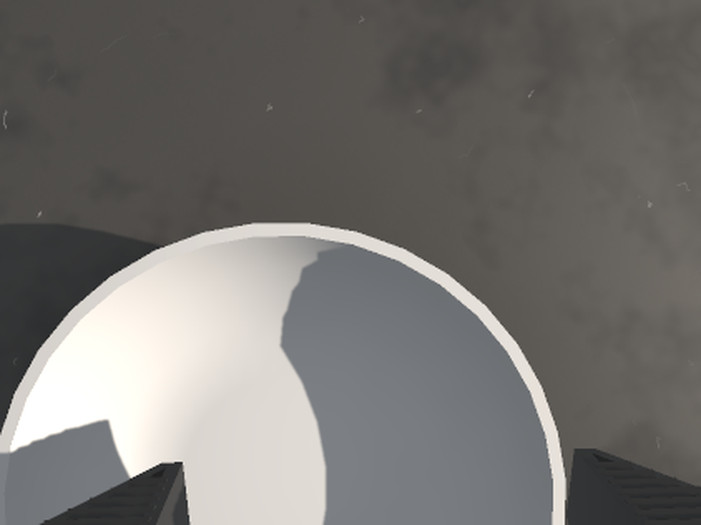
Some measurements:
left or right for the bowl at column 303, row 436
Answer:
left
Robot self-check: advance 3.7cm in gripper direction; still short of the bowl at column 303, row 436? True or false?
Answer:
true
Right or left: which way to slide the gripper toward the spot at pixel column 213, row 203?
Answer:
left
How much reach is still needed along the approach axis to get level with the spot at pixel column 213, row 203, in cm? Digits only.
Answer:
7.6
